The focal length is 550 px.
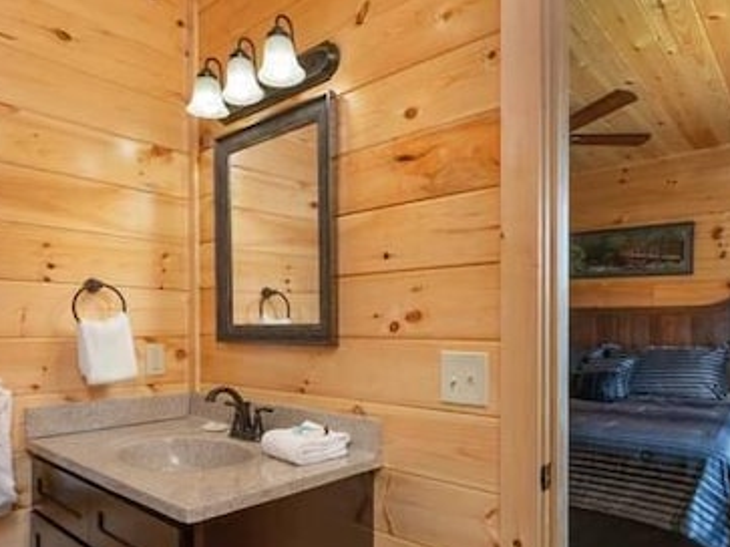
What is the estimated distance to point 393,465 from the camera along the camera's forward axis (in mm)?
1325

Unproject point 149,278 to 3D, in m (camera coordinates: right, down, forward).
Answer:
(-0.74, 0.03, 1.93)

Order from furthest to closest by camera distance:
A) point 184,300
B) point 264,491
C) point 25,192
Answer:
point 184,300
point 25,192
point 264,491

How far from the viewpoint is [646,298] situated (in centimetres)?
424

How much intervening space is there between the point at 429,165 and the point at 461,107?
144mm

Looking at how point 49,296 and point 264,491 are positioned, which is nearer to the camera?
point 264,491

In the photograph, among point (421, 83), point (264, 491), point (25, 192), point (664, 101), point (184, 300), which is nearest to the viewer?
point (264, 491)

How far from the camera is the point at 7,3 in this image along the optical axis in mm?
1679

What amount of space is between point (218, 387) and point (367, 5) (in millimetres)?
1264

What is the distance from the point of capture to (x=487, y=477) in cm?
115

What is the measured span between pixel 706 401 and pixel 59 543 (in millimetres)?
3609

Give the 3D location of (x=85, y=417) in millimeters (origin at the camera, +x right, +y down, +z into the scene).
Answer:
(-887, 462, 1721)

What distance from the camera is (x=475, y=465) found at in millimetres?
1176

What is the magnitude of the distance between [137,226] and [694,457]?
240 centimetres

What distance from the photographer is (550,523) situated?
108 cm

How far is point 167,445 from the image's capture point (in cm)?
163

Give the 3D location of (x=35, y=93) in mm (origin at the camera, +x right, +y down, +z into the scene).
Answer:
(-978, -524, 1711)

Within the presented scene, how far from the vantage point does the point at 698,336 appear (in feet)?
12.9

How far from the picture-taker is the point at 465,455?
1.19 meters

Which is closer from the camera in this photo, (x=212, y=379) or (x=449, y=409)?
(x=449, y=409)

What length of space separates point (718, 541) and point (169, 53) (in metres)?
2.87

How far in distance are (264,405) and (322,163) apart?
744 millimetres

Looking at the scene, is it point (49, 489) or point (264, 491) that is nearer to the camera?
point (264, 491)
